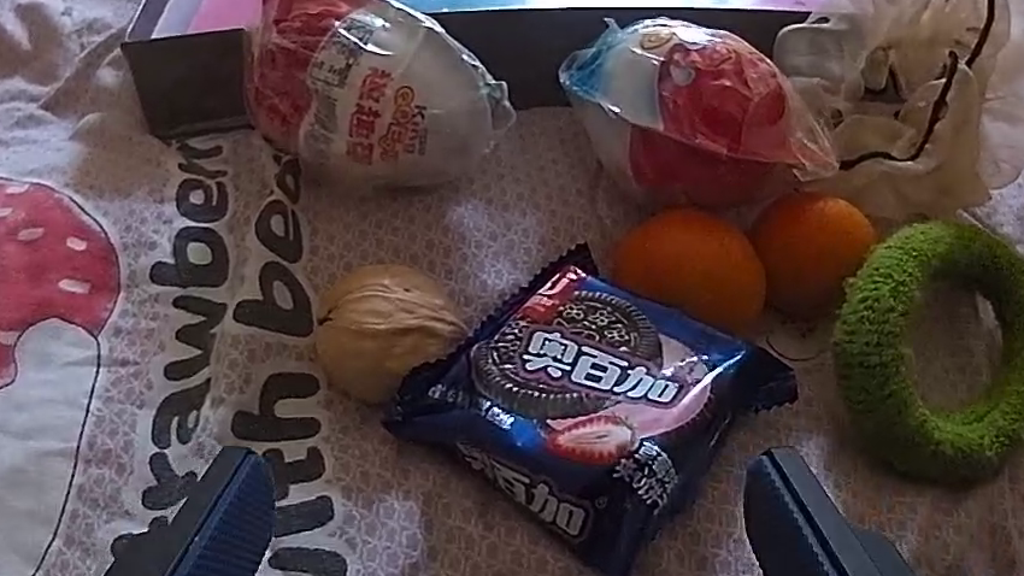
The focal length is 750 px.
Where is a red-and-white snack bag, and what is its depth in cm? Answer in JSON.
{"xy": [357, 83], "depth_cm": 17.6}
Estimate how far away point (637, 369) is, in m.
0.156
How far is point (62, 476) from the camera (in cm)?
14.1
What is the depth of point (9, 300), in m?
0.168
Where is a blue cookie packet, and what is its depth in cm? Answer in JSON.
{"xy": [584, 399], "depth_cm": 15.1}
